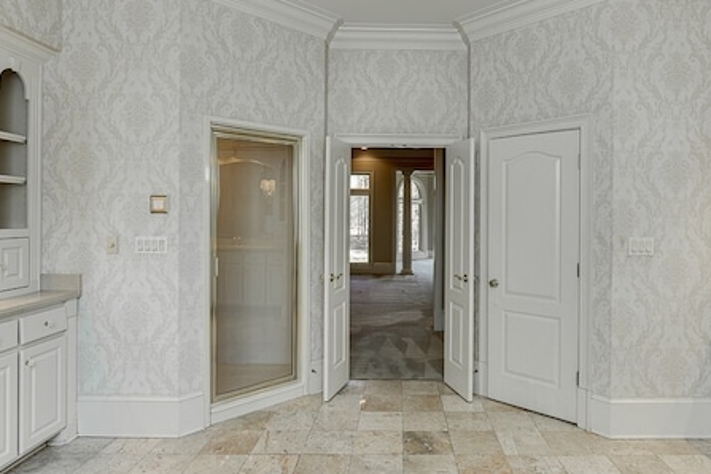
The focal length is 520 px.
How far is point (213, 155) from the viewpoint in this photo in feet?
12.5

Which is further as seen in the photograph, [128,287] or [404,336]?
[404,336]

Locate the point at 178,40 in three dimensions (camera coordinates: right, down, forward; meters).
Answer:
(-1.17, -1.31, 3.56)

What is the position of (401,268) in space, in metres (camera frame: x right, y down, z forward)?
(1.19, 0.77, 13.19)

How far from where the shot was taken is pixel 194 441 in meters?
3.58

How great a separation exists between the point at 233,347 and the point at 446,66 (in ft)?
9.51

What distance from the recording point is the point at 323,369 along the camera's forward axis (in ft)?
14.3

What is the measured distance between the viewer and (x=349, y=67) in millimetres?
4517

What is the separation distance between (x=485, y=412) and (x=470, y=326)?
0.64 m

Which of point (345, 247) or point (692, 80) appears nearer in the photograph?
point (692, 80)

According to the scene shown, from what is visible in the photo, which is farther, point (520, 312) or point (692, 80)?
point (520, 312)

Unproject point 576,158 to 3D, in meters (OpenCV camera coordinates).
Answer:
(1.56, -0.56, 3.57)

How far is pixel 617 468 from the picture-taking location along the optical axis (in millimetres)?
3023

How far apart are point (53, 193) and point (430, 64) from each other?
3.02 metres

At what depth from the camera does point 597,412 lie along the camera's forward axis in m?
3.51

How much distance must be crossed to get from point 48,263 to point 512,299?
329 cm

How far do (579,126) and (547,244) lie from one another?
875 mm

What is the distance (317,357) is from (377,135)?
194 centimetres

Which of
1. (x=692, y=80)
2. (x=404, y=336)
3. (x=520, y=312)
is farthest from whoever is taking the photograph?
(x=404, y=336)

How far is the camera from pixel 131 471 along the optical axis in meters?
3.19

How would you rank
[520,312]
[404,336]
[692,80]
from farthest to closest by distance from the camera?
[404,336] > [520,312] > [692,80]

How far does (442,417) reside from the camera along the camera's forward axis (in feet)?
12.6

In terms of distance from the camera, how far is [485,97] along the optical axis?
419 cm
